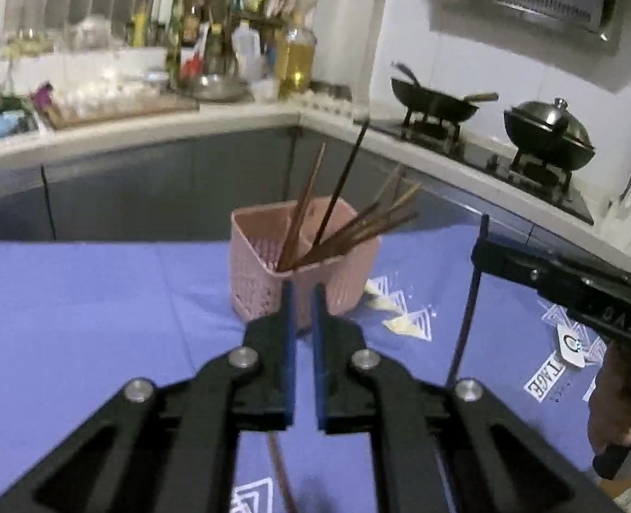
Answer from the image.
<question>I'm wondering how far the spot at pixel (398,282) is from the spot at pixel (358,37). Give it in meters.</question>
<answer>1.149</answer>
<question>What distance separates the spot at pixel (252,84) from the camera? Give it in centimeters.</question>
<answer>104.5</answer>
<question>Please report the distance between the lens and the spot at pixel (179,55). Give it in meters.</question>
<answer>1.002</answer>
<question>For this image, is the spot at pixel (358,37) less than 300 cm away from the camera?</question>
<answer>Yes.</answer>
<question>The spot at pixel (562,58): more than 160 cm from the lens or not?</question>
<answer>No.</answer>
